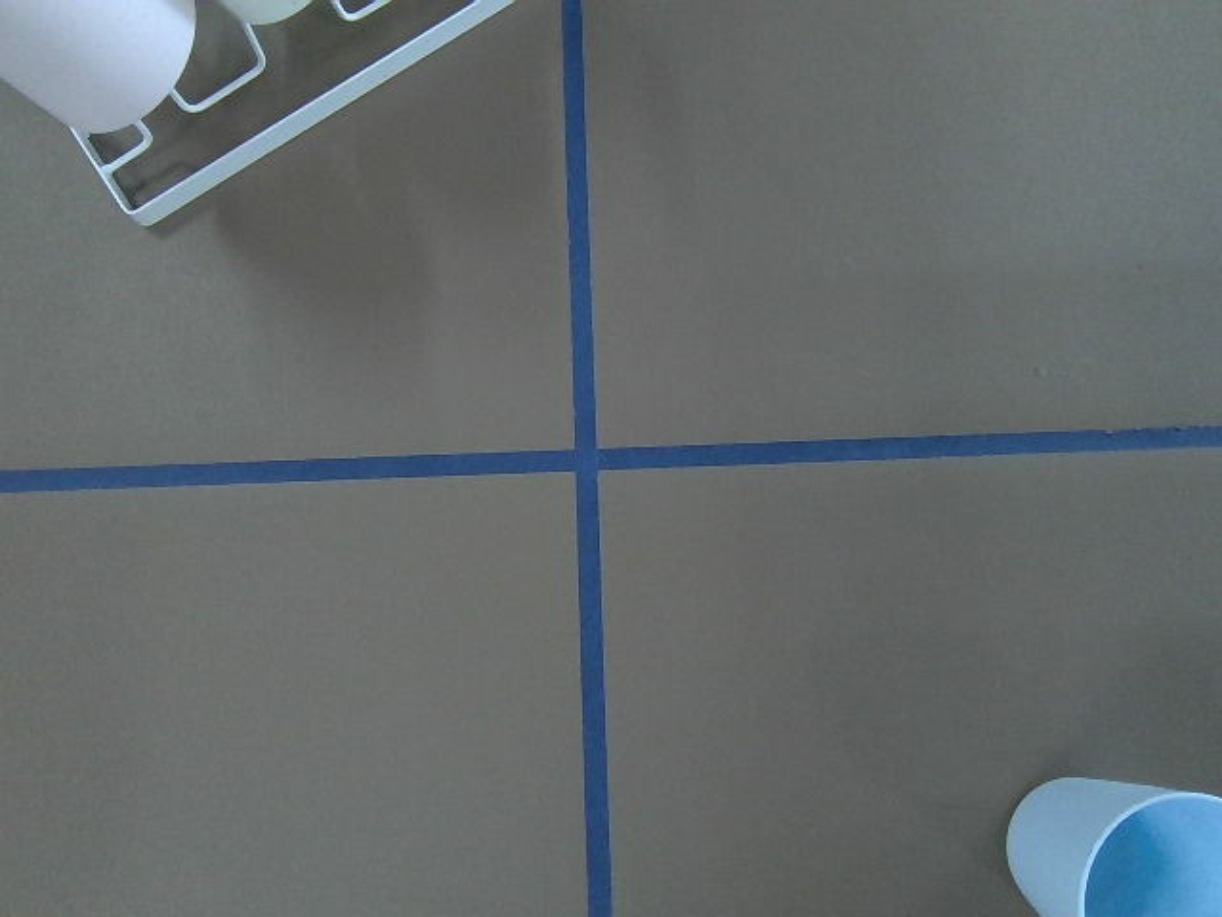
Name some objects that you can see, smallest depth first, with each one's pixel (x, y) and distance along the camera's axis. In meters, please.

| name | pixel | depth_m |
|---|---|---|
| white cup | [94, 65] | 0.311 |
| light blue cup | [1075, 847] | 0.317 |

